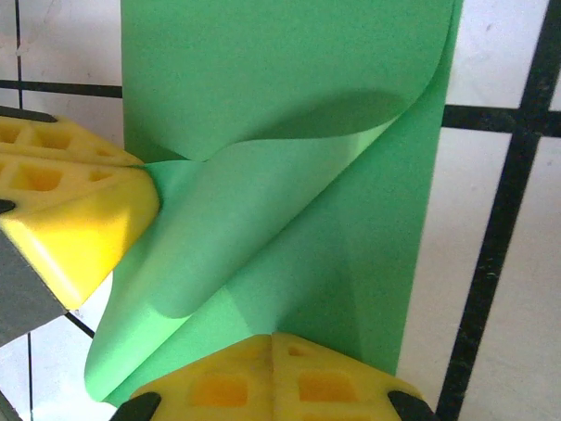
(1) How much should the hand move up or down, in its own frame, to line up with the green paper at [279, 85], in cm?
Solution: up 6 centimeters
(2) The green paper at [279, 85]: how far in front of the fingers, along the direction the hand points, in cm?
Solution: approx. 2 centimeters
